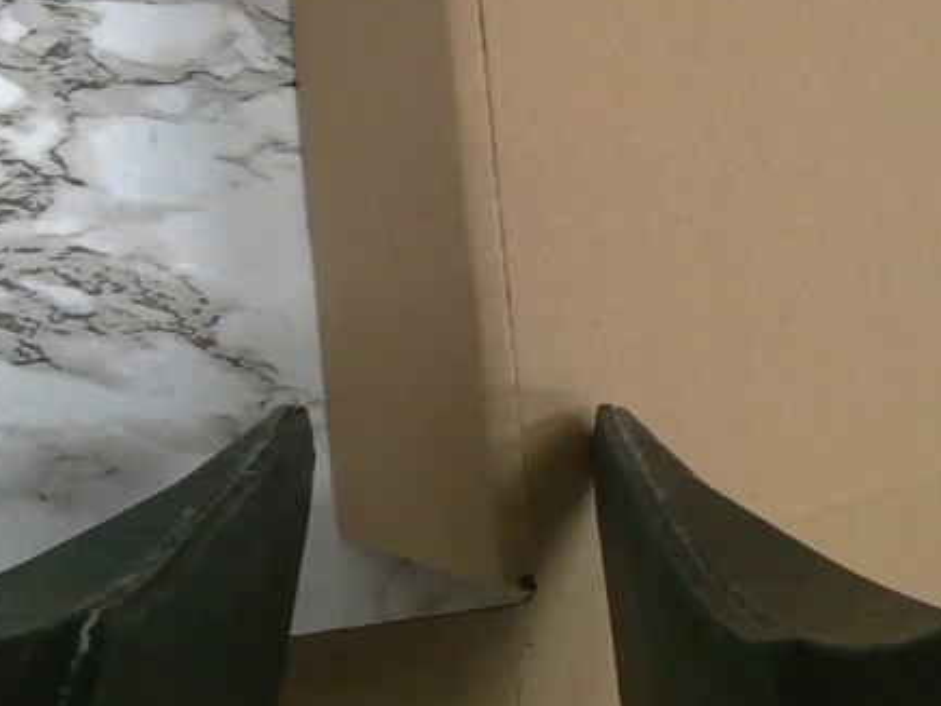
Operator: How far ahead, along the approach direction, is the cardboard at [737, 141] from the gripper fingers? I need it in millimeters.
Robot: about 54 mm
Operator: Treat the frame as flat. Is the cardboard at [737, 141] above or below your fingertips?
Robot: above
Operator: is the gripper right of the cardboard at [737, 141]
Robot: no
